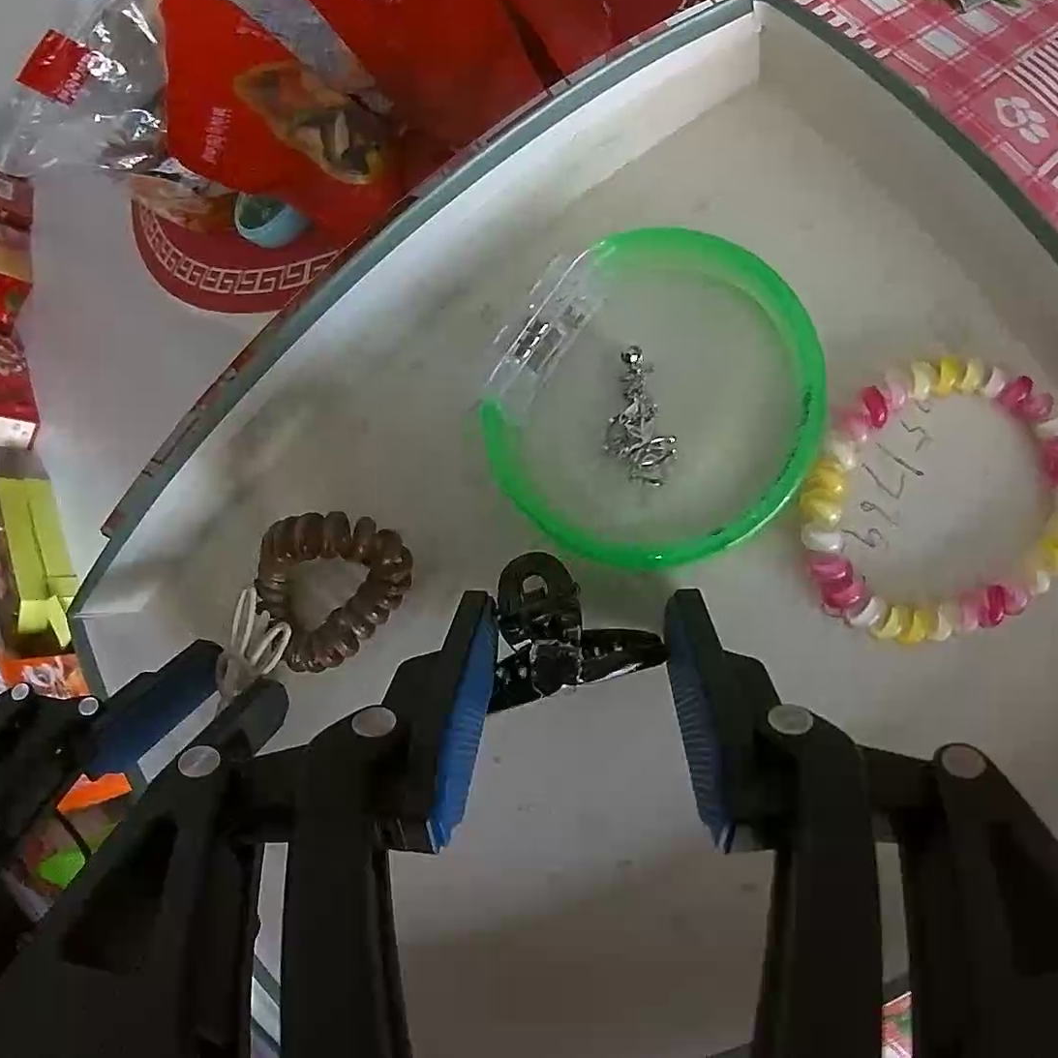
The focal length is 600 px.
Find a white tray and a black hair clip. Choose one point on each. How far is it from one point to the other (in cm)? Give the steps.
White tray: pixel (580, 920), depth ≈ 12.6 cm
Black hair clip: pixel (553, 653), depth ≈ 11.1 cm
Offset across the image ≈ 8.7 cm
Depth offset = 12.6 - 11.1 = 1.5 cm
Total distance = √(offset across the image² + depth offset²) = √(8.7² + 1.5²) = 8.8 cm
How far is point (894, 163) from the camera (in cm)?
11.8
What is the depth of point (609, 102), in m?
0.125
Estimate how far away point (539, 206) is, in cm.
14.5
